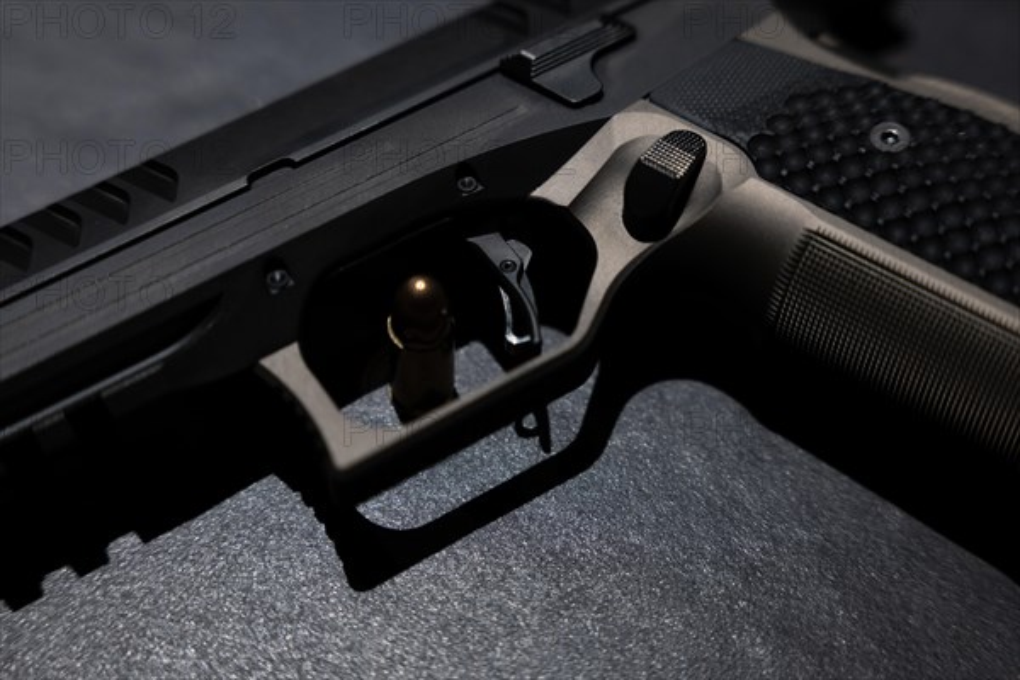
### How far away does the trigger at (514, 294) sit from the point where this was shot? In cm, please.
About 31.9 cm.

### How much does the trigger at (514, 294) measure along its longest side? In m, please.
About 0.023 m.

